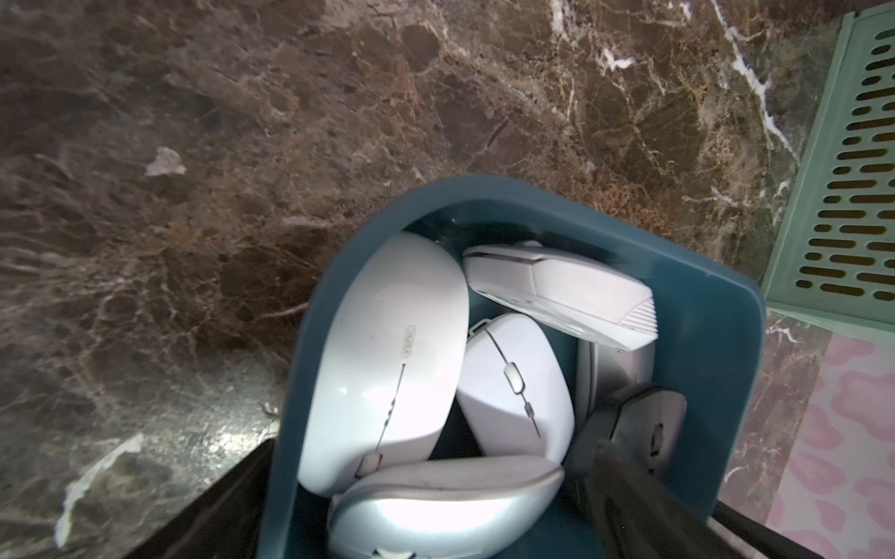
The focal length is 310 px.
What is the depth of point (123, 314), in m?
0.103
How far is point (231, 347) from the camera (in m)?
0.119
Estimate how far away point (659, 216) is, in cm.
21.6
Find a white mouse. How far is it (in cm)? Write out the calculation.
Location: (514, 400)
Endpoints: (464, 416), (563, 375)
Size in the image = sqrt((563 - 464)**2 + (416 - 375)**2) = 107 px
Physical size ~ 5.2 cm
Depth = focal length * physical size / size in the image = 310 * 5.2 / 107 = 15.1 cm
